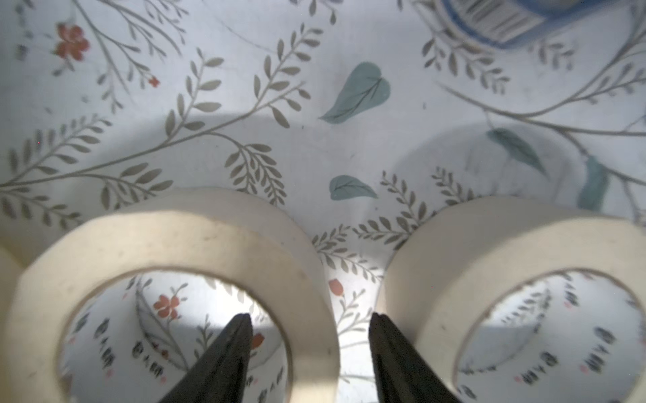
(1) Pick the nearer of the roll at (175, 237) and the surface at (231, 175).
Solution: roll at (175, 237)
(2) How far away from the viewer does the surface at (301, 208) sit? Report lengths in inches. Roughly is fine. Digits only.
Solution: 4
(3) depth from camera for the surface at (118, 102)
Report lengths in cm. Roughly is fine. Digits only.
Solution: 9
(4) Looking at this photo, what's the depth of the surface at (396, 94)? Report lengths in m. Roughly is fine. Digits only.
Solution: 0.10
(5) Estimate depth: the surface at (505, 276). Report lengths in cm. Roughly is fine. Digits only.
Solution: 8
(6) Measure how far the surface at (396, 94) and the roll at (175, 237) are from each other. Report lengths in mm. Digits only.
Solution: 99
